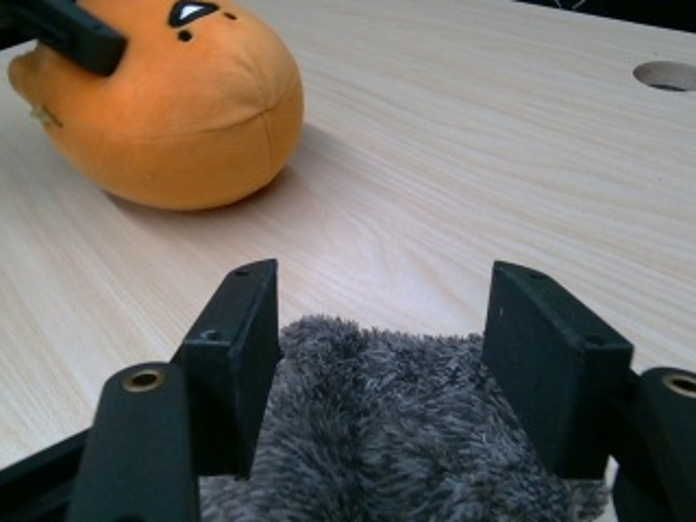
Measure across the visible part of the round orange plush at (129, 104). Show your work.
True span ≈ 13.8 cm
Edges: (31, 104), (301, 104)
Apparent span = 301 - 31 = 270 px
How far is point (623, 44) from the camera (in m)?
0.38
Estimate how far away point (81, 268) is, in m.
0.25
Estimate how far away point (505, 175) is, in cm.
27.1
